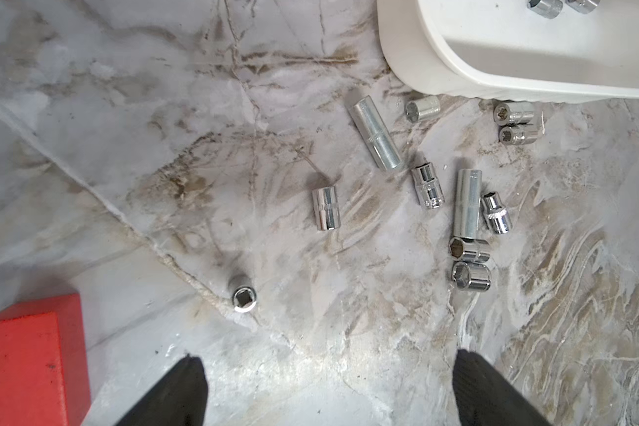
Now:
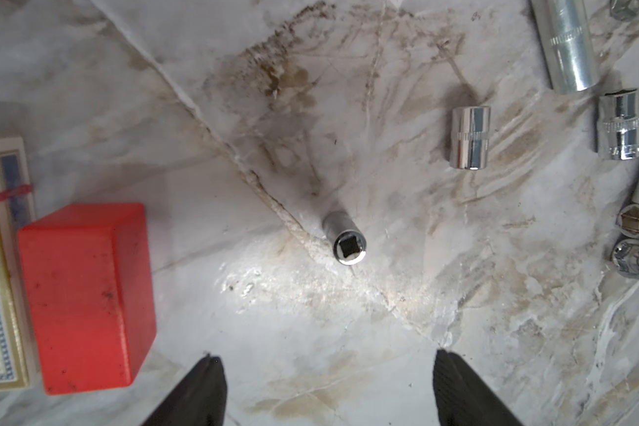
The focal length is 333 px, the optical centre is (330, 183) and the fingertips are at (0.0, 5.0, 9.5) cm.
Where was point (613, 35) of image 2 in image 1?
[412, 130]
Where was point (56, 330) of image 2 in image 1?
[4, 404]
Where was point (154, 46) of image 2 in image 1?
[88, 175]
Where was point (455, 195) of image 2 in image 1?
[327, 249]
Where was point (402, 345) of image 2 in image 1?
[306, 377]
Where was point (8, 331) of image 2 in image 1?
out of view
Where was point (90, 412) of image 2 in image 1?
out of view
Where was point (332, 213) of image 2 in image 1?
[234, 277]
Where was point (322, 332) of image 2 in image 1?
[238, 377]
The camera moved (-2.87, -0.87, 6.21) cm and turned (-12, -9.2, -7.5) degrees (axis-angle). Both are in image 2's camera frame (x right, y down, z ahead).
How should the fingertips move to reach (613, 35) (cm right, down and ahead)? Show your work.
In image 1: (412, 130)
Lens distortion: small
With the camera's turn undone = (412, 130) rotated by (12, 9.2, 7.5) degrees = (490, 66)
Shift in x = 490 − 613 = -123 px
Pixels from centre = 490 − 330 = 160 px
Depth = (focal length × move right − pixels from centre × move ahead) ÷ shift = (333 × (-2.87) − 160 × 6.21) ÷ (-123) = (-955.71 − 993.6) ÷ (-123) = -1949.31 ÷ (-123) = 15.8 cm
Right of the camera ≈ 13.4 cm
Down from the camera ≈ -6.7 cm
Offset = (right, down, depth) − fingertips = (13.4, -6.7, 15.8) − (0.0, 5.0, 9.5) = (13.4, -11.7, 6.3) cm
Would the fingertips close on that exact spot? no
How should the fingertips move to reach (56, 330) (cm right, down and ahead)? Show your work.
In image 1: (4, 404)
Lens distortion: small, but non-square pixels can throw off triangulation
Depth ≈ 11.0 cm
Right of the camera ≈ -9.1 cm
Down from the camera ≈ 4.5 cm
Offset = (right, down, depth) − fingertips = (-9.1, 4.5, 11.0) − (0.0, 5.0, 9.5) = (-9.1, -0.5, 1.5) cm
Would the fingertips close on that exact spot? no
